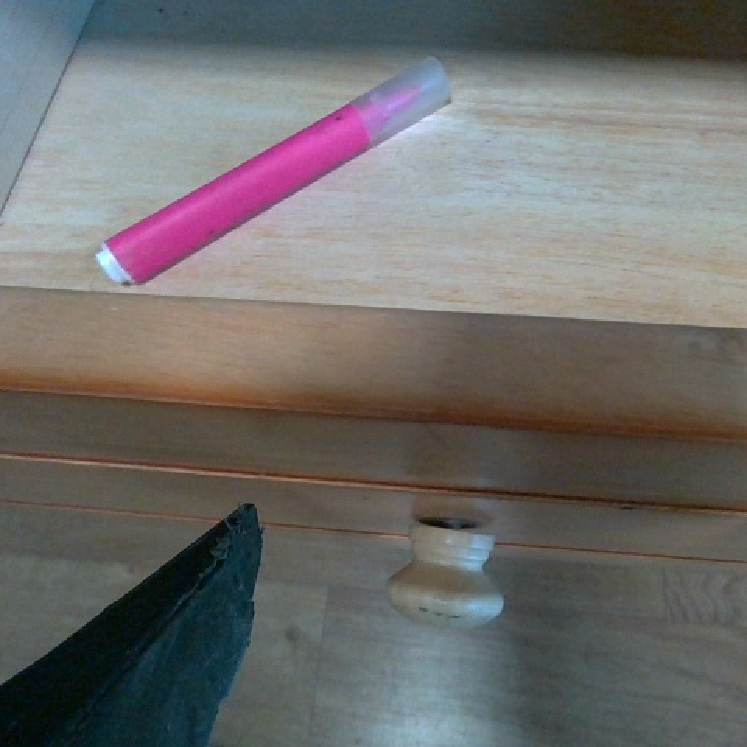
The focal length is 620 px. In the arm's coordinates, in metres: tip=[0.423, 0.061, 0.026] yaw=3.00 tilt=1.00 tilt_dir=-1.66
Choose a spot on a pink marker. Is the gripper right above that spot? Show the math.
Pink marker: at (210, 210)
Where the gripper would land: (499, 655)
Gap right in the picture ≈ -0.088 m
Gap up in the picture ≈ 0.107 m
Picture right, in the arm's axes = (cos(yaw), sin(yaw)) = (cos(3.00), sin(3.00)) = (-0.990, 0.141)
Picture up, in the arm's axes = (-sin(yaw), cos(yaw)) = (-0.141, -0.990)
Move = gap right × picture right + gap up × picture up = -0.088 × (-0.990, 0.141) + 0.107 × (-0.141, -0.990) = (0.072, -0.118) m
New position = tip + move = (0.423, 0.061) + (0.072, -0.118) = (0.495, -0.057) m
Distance to move = √(0.072² + (-0.118)²) = 0.138 m
Lined up (within 0.02 m)? 0.138 ≥ 0.02, so no
